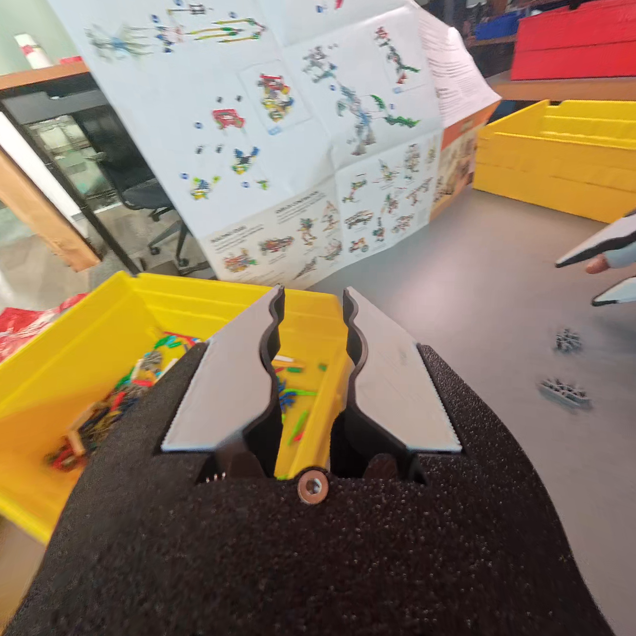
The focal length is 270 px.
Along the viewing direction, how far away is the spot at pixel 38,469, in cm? It's 24.9 cm away.
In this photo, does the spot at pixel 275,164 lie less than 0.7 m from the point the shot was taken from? yes
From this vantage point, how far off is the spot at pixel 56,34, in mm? It's 2282 mm away.
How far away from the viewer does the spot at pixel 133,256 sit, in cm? I'd say 209.1 cm.
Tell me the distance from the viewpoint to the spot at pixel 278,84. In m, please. I'd say 0.290 m.
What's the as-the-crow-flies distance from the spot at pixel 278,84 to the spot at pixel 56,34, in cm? Best guess: 367.2 cm.
